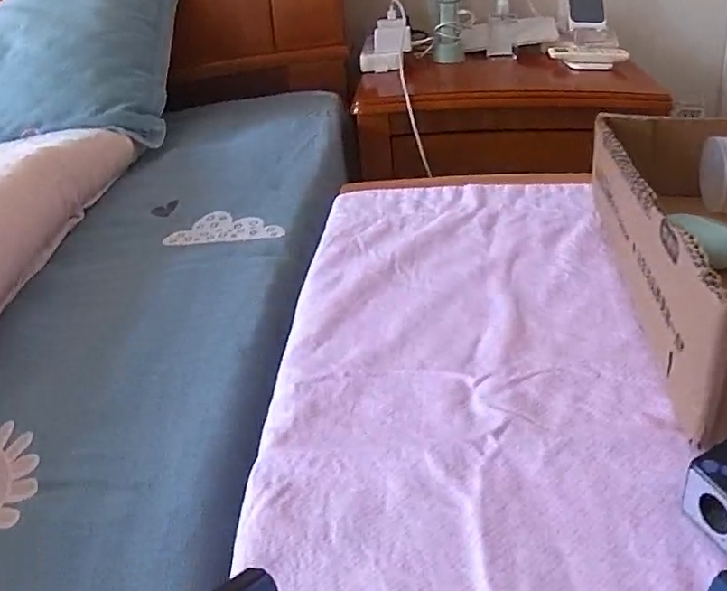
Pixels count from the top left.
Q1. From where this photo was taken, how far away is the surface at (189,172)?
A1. Approximately 84.7 cm.

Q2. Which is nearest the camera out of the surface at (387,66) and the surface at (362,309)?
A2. The surface at (362,309).

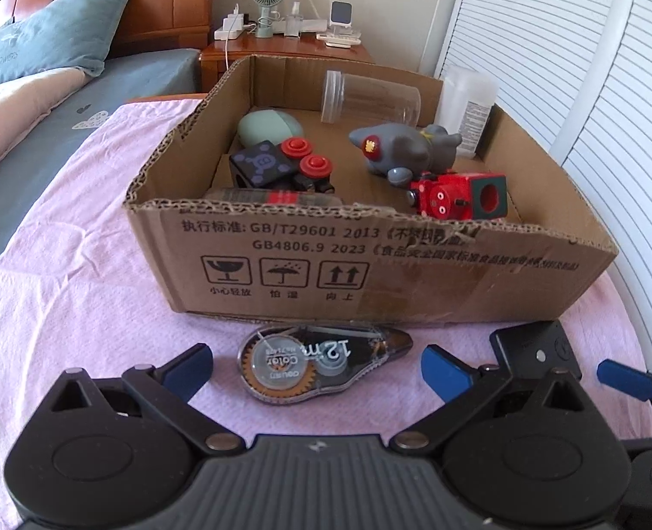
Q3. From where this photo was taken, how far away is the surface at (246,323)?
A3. Approximately 16.3 cm.

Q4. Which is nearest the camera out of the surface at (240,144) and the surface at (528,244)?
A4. The surface at (528,244).

